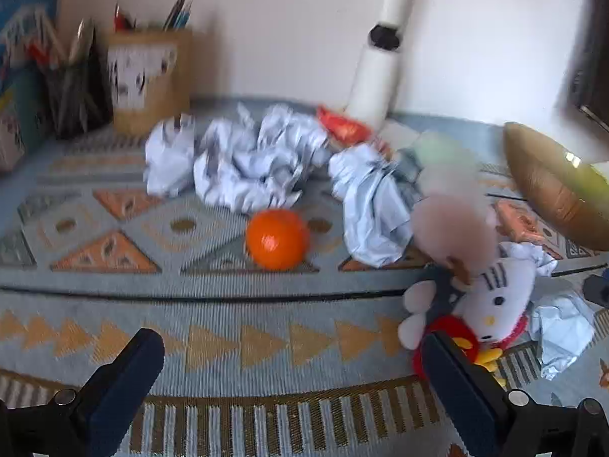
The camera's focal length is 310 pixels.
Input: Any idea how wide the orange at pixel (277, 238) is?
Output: 4.0 cm
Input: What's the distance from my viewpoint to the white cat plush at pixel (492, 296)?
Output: 14.5 cm
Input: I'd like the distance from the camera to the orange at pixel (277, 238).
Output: 18.1 cm
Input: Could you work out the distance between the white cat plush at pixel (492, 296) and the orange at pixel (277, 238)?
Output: 13.0 cm
